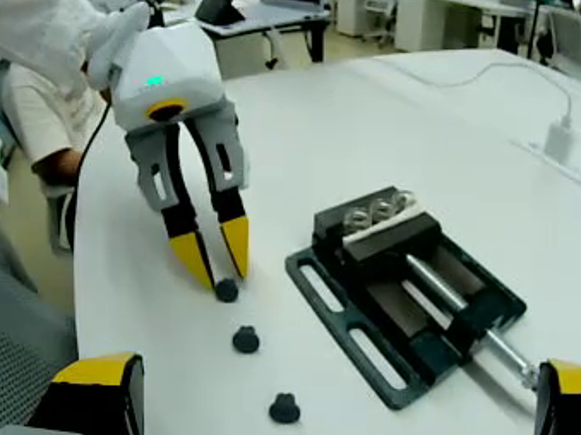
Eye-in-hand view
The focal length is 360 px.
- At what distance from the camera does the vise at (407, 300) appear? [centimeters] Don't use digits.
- Twenty-four centimetres
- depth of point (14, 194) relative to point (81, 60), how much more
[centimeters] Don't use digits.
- One hundred fifty centimetres
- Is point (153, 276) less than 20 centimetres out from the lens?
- No
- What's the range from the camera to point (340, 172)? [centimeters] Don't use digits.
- Forty-one centimetres
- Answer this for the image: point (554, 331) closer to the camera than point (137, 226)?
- Yes
